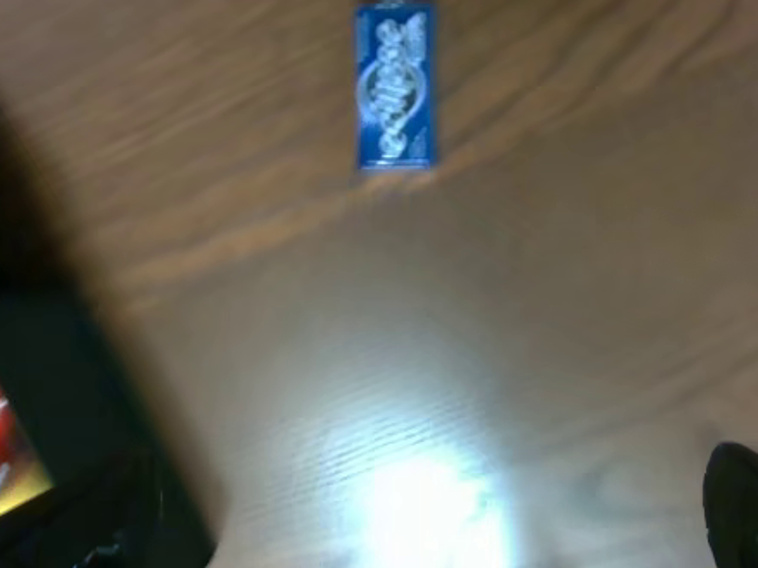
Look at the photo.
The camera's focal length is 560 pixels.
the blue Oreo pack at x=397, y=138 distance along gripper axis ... 7.9 inches
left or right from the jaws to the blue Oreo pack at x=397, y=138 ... left
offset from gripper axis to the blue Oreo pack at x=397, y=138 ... 0.6 inches to the left; 0.9 inches up
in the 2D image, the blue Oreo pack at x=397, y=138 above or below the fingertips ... above
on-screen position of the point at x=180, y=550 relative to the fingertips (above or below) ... below
